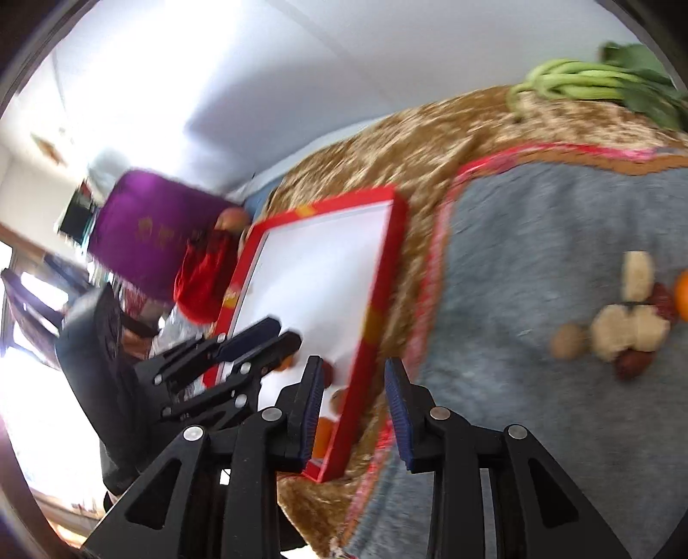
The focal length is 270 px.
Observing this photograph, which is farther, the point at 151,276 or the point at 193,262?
the point at 151,276

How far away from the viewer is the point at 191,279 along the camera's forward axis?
14.83 inches

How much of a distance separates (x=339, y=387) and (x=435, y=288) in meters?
0.11

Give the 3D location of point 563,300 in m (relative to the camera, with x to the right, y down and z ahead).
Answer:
(0.133, 0.004, 0.126)

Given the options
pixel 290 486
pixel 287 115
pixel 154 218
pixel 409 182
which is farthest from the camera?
pixel 154 218

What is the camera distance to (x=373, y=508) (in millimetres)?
143

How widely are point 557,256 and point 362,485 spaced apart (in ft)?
0.69

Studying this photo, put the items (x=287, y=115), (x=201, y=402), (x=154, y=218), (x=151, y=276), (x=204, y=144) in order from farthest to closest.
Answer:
(x=204, y=144)
(x=151, y=276)
(x=154, y=218)
(x=287, y=115)
(x=201, y=402)

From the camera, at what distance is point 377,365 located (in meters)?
0.20

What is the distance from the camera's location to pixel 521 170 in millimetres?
149

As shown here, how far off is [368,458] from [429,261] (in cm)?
15.9

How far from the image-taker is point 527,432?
60 millimetres

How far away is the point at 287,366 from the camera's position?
26.0cm

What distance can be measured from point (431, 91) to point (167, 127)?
59.3cm

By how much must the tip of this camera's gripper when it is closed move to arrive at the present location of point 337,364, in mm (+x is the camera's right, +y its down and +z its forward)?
(-13, 24, 96)

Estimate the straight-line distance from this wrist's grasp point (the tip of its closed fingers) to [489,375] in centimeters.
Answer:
8.9

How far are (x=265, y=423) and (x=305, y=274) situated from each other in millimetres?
239

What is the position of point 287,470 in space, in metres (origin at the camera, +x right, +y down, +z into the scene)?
(-0.019, 0.052, 0.065)

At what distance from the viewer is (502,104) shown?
191 mm

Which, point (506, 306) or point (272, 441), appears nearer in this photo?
point (272, 441)

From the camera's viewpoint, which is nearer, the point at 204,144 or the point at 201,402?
the point at 201,402

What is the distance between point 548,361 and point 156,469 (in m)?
0.19

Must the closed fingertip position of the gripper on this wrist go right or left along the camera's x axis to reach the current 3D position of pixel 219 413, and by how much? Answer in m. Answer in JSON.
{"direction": "left", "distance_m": 0.075}

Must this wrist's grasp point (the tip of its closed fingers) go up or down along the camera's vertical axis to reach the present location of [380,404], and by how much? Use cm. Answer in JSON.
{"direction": "down", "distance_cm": 4.7}

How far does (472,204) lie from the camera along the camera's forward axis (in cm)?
17.5

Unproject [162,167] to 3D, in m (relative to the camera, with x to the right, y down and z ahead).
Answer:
(-0.635, -0.428, 0.646)

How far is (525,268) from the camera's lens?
148mm
